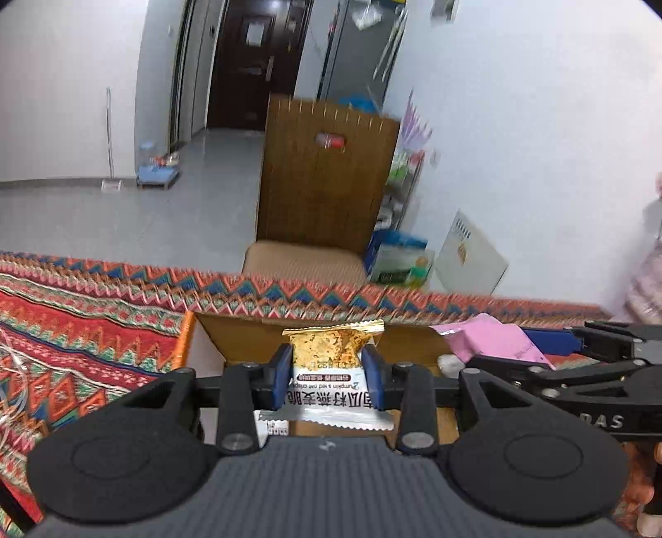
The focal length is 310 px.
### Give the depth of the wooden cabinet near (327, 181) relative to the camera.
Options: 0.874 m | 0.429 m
0.874 m

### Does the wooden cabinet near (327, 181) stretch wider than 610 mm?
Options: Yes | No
No

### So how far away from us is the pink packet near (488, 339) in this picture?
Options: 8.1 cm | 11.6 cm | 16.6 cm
16.6 cm

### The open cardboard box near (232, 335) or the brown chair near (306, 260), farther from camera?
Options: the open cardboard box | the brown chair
the brown chair

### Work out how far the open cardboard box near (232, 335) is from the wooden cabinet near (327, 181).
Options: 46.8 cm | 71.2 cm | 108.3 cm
71.2 cm

